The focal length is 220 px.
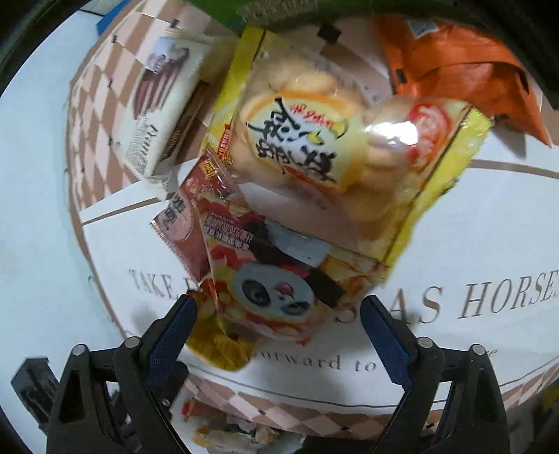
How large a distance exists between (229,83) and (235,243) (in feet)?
0.222

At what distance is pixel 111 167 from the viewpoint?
4.78 inches

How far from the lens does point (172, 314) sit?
0.279ft

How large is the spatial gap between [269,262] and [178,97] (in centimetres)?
8.0

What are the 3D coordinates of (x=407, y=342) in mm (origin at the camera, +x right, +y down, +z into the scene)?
(50, 40, 64)

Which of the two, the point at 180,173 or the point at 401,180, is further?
the point at 180,173

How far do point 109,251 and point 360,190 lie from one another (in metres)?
0.216

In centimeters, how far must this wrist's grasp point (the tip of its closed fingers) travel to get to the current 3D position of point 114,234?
15.1

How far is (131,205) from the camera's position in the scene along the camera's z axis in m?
0.128

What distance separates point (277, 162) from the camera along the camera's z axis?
75 millimetres

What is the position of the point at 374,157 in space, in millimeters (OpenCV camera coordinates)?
(31, -26, 62)

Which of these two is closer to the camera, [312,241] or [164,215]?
[312,241]

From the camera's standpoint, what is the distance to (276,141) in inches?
2.77

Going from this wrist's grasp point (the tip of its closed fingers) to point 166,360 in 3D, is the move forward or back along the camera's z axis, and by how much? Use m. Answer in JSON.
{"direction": "back", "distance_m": 0.060}

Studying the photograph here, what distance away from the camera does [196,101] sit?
77 millimetres

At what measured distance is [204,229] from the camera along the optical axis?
0.089 m

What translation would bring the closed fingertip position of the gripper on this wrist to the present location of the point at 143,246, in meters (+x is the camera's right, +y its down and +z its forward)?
(-0.102, -0.030, 0.010)

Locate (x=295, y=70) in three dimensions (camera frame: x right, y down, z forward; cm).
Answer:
(0.6, -5.9, 6.0)

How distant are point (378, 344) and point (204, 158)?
0.112m

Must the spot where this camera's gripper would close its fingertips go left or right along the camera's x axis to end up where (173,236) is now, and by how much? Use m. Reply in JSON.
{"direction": "left", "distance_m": 0.056}

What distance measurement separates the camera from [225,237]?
0.088 m

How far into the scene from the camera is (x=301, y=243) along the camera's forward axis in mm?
79

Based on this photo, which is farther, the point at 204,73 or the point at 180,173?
the point at 180,173

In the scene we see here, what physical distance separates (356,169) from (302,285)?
0.161ft

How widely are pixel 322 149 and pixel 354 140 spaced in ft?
0.036
